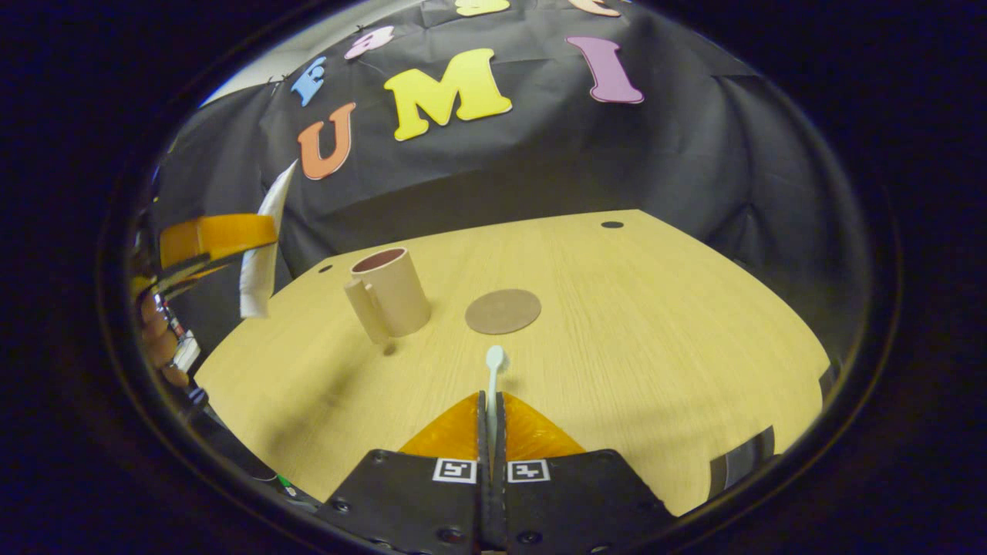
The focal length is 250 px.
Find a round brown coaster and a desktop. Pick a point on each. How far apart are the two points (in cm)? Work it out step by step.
Round brown coaster: pixel (502, 311), depth ~ 29.4 cm
Desktop: pixel (655, 324), depth ~ 21.4 cm
Gap across the image ~ 15.8 cm
Depth gap = 29.4 - 21.4 = 8.0 cm
Distance = sqrt(gap across the image**2 + depth gap**2) = sqrt(15.8**2 + 8.0**2) = 17.7 cm
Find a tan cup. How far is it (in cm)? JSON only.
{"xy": [390, 294], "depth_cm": 25.4}
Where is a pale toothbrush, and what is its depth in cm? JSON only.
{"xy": [493, 366], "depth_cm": 15.5}
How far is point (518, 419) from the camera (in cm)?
10.7
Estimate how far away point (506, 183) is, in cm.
61.9
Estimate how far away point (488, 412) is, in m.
0.118
